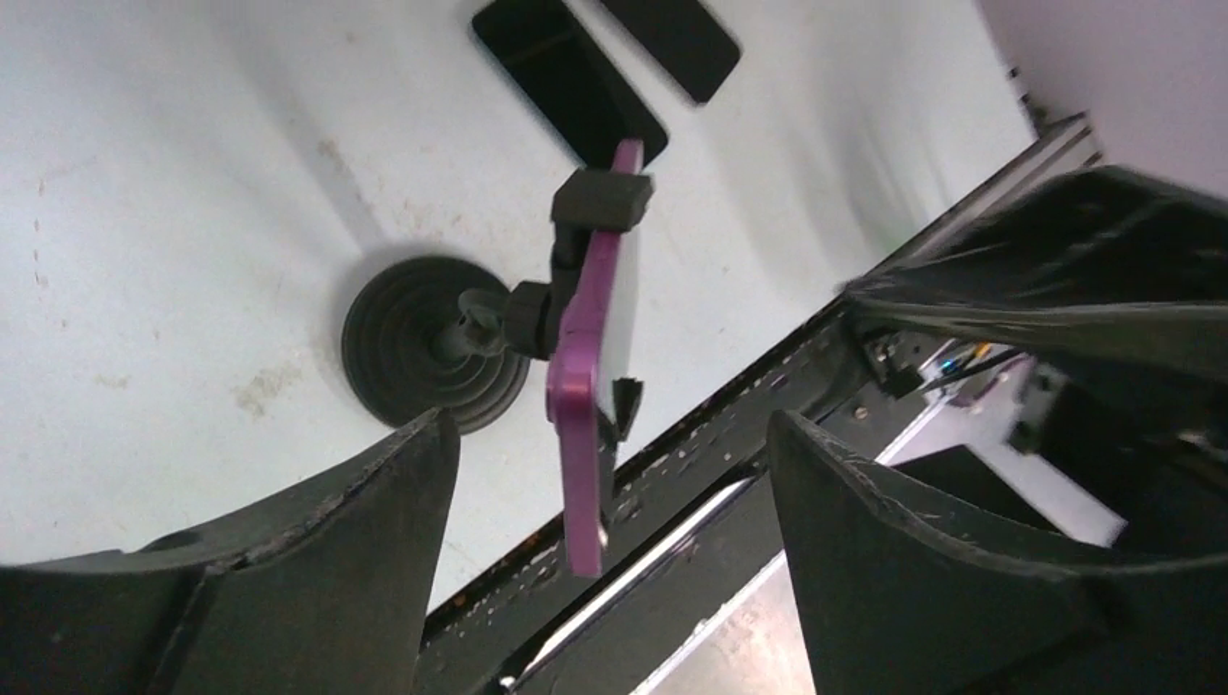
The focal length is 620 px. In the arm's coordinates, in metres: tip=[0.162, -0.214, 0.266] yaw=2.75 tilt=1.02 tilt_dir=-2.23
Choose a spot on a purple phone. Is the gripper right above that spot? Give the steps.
Purple phone: at (598, 314)
Where the gripper would land: (608, 422)
Gap right in the image ~ -0.008 m
Gap up in the image ~ 0.024 m
Image right, in the arm's axes = (cos(yaw), sin(yaw)) = (cos(2.75), sin(2.75)) = (-0.924, 0.382)
Image up, in the arm's axes = (-sin(yaw), cos(yaw)) = (-0.382, -0.924)
Move = gap right * image right + gap up * image up = -0.008 * (-0.924, 0.382) + 0.024 * (-0.382, -0.924) = (-0.002, -0.025) m
New position = tip + move = (0.162, -0.214) + (-0.002, -0.025) = (0.160, -0.239) m
Length of the move = sqrt((-0.002)**2 + (-0.025)**2) = 0.025 m
Lined up (within 0.02 m)? 0.025 >= 0.02, so no
